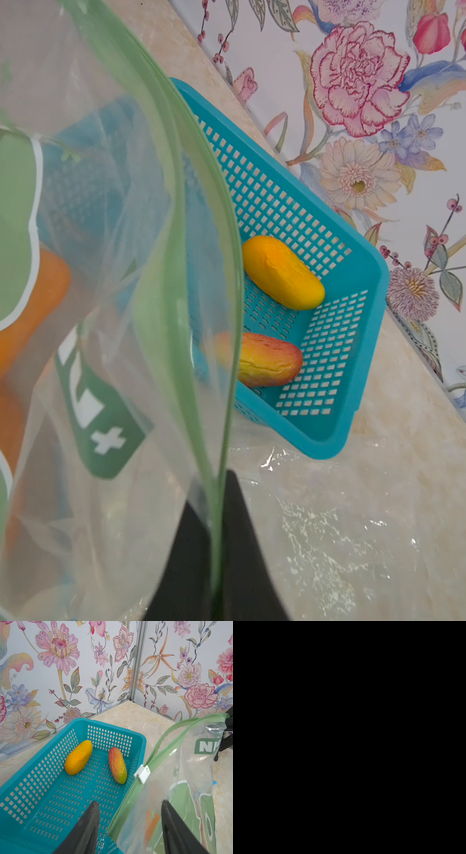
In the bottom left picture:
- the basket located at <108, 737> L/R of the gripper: Left.
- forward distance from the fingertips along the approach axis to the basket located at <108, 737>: 35.1 cm.
